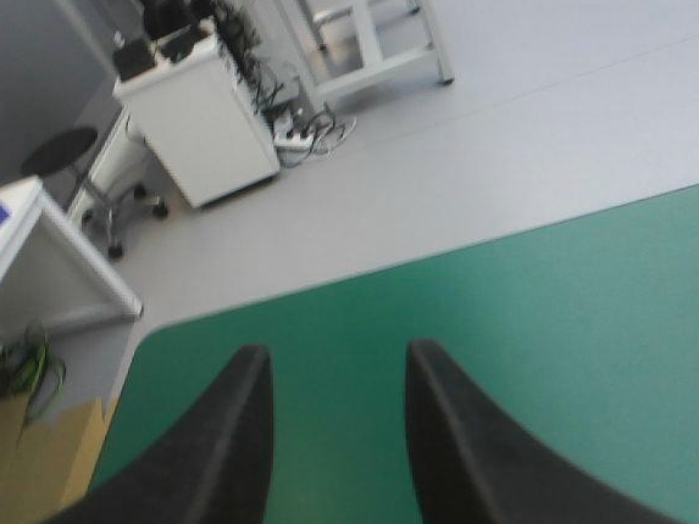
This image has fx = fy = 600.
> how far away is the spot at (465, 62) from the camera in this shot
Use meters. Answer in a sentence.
In this image, the depth of the spot at (465, 62) is roughly 2.732 m.
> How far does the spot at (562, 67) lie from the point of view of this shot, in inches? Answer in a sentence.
Relative to the camera, the spot at (562, 67) sits at a depth of 94.1 in.
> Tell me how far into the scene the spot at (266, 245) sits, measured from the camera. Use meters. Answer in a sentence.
The z-distance from the camera to the spot at (266, 245) is 2.288 m.
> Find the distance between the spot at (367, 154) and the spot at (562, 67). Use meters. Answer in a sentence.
Measured in 3D, the distance from the spot at (367, 154) to the spot at (562, 67) is 0.839 m.
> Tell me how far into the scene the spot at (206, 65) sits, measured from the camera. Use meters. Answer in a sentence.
The spot at (206, 65) sits 2.283 m from the camera.
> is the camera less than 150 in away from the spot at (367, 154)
yep
